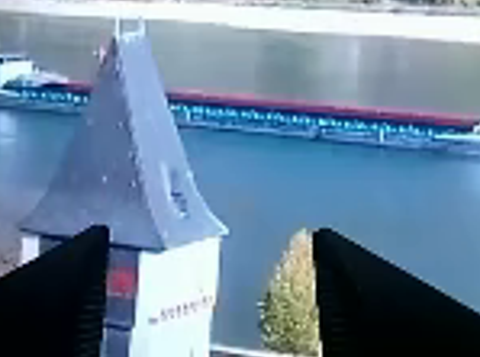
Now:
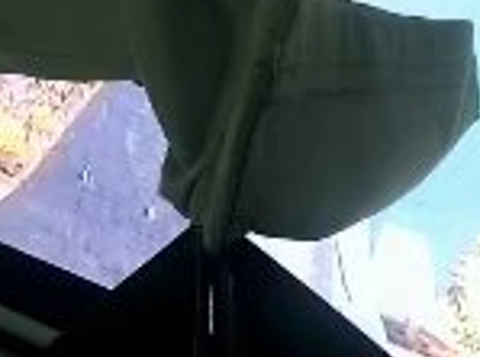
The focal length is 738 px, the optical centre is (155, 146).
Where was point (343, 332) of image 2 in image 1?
on the gripper
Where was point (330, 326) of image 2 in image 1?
on the gripper
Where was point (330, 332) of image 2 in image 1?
on the gripper
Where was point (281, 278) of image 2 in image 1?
on the gripper
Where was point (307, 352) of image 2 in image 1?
on the gripper
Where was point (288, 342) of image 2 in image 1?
on the gripper
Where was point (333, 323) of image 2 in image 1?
on the gripper
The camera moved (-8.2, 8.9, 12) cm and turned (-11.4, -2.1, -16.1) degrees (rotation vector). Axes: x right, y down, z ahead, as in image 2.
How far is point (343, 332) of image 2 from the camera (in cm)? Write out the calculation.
Match in image 1: it moves with the camera, so can't triangulate
Estimated depth ≈ 11.8 cm
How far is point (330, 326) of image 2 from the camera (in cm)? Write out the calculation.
Match in image 1: it moves with the camera, so can't triangulate
Estimated depth ≈ 12.1 cm
